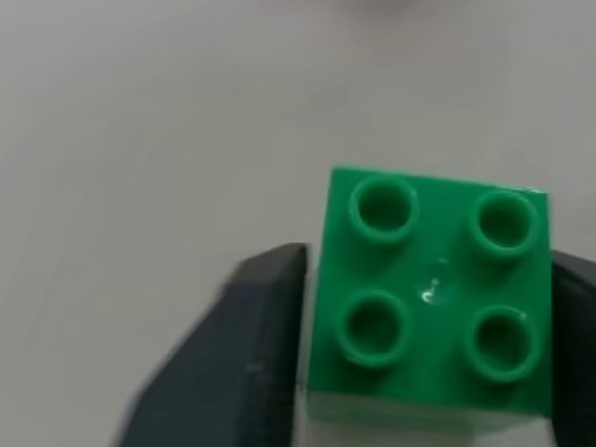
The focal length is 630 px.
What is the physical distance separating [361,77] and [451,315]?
0.074 meters

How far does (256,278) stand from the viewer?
0.083 m

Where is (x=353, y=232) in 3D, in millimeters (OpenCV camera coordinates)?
(8, 1, 86)

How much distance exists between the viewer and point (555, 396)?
0.082 m

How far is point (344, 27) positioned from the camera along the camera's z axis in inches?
5.78

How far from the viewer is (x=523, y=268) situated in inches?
3.28

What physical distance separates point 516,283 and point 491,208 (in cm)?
1.1

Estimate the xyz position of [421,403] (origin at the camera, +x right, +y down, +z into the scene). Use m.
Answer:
(0.016, 0.024, 0.081)

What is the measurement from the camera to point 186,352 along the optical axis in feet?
0.233

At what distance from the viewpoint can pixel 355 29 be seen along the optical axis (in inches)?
5.76

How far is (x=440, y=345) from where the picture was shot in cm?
8.2

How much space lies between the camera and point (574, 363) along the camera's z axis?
0.076m

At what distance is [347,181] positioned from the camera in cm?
8.9

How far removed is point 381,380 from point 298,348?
0.041 feet

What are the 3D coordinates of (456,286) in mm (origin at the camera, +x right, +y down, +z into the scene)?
(21, 9, 84)

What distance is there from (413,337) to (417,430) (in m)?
0.020
